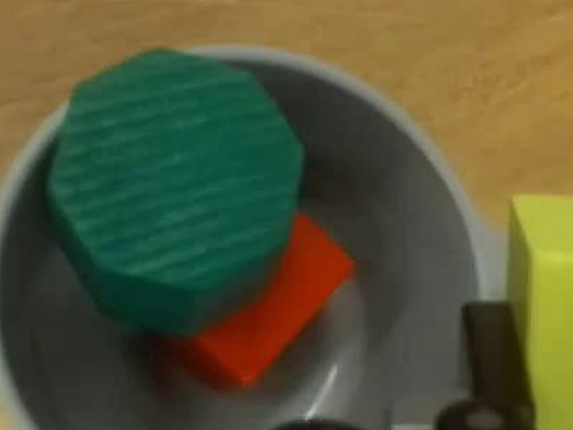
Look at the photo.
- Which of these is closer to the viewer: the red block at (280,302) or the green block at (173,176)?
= green block
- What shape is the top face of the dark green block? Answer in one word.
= Octagon
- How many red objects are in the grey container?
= Just one
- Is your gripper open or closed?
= It can't be told for sure, because only part of the gripper is in view.
